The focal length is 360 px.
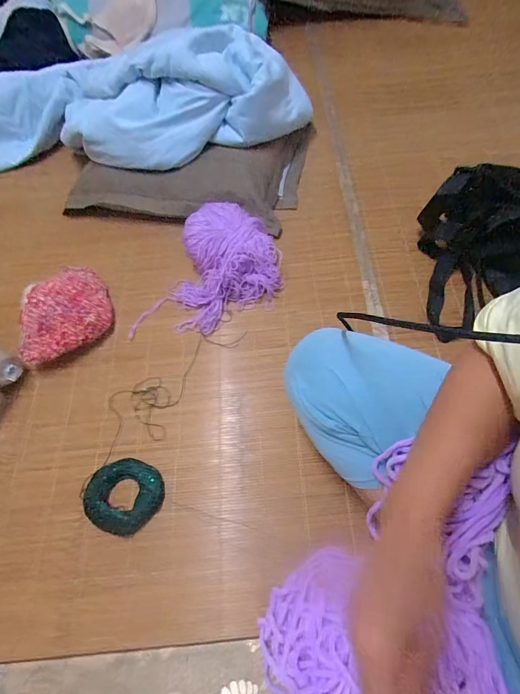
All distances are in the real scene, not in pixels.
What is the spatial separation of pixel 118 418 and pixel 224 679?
36.5 centimetres

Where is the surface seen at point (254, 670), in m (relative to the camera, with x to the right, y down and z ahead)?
(-0.006, 0.377, 0.411)

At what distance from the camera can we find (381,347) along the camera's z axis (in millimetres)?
420

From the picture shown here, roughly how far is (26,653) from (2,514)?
0.18m

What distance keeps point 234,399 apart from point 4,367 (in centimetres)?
36.2

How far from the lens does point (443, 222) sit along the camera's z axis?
2.102 ft

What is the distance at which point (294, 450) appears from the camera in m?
0.53

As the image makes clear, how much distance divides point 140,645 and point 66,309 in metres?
0.48

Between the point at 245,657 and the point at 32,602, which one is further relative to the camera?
the point at 32,602

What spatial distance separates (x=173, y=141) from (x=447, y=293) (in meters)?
0.60

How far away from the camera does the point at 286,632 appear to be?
0.40 m

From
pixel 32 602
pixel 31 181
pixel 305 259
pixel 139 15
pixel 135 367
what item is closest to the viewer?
pixel 32 602

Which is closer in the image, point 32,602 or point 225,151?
point 32,602

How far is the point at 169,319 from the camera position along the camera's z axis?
65.7 cm

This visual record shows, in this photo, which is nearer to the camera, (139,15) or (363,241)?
(363,241)

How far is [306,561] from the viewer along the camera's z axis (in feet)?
1.47

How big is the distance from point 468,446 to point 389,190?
2.272ft

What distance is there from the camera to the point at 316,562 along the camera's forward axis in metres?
0.44

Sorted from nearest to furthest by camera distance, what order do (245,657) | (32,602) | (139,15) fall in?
1. (245,657)
2. (32,602)
3. (139,15)

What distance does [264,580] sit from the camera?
45.5 centimetres

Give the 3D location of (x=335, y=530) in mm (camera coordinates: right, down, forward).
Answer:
(102, 247, 474)

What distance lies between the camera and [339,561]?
1.434ft

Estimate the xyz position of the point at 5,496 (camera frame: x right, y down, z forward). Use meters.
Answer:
(-0.365, 0.217, 0.534)
